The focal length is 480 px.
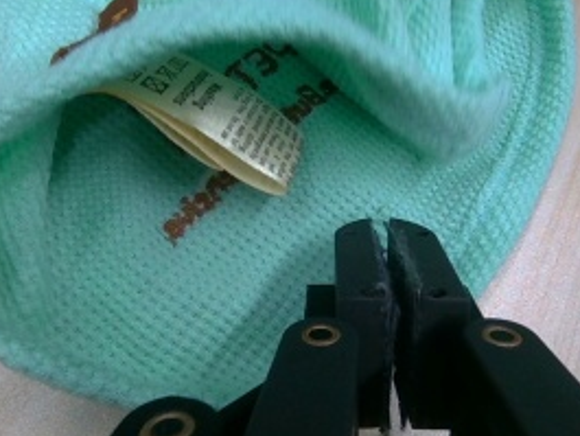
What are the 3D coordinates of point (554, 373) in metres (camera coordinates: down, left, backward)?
(0.020, -0.034, -0.057)

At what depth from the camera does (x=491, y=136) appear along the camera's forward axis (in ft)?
0.368

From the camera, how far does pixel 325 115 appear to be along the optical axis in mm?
108

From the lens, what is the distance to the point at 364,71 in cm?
9.5

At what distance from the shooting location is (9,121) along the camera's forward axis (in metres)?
0.083

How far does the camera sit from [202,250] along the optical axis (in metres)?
0.096

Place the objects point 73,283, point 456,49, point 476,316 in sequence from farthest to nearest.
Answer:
1. point 456,49
2. point 73,283
3. point 476,316

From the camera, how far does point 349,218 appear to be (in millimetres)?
100

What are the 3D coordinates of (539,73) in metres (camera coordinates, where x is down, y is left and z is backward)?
(-0.039, -0.067, -0.123)

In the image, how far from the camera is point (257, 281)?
0.312 ft

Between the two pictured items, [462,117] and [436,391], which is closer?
[436,391]

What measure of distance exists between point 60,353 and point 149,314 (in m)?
0.016

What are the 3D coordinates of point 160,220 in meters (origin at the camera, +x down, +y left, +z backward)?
(0.001, 0.025, -0.097)

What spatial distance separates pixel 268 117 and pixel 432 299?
0.158 feet

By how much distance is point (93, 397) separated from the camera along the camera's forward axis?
0.284 ft

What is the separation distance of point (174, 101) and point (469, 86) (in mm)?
72

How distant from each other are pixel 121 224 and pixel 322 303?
0.043m

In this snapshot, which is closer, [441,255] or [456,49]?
[441,255]

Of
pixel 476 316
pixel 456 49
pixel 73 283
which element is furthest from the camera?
pixel 456 49

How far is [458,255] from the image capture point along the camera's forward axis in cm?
9.6

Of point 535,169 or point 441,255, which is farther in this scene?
point 535,169

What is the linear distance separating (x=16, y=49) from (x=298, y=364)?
9.0 cm

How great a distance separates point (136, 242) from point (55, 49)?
4.4 cm
